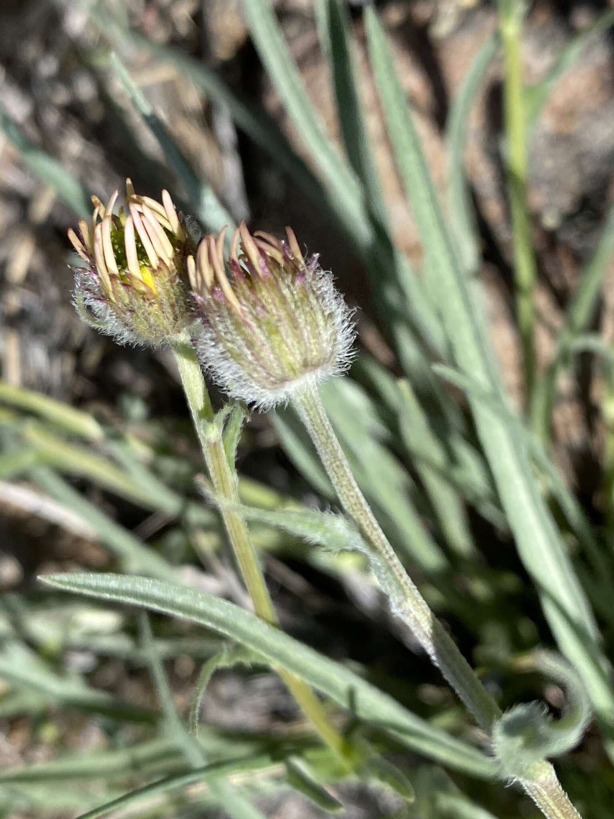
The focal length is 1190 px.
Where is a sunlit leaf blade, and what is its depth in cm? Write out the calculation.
Location: (283, 656)
Endpoints: (44, 577), (493, 768)
Size in pixels = √((493 − 44)² + (768 − 577)²) = 488 px
True size ≈ 4.2 cm
Distance from the camera = focal length × true size ÷ size in pixels = 1190 × 4.2 ÷ 488 = 10.2 cm
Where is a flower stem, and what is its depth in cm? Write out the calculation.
Location: (242, 532)
Endpoints: (176, 342), (346, 761)
Size in pixels = √((346 − 176)² + (761 − 342)²) = 452 px
True size ≈ 3.8 cm
Distance from the camera = focal length × true size ÷ size in pixels = 1190 × 3.8 ÷ 452 = 10.0 cm
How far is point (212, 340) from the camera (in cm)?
9.3
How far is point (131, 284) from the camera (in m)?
0.093
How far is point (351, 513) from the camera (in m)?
0.094
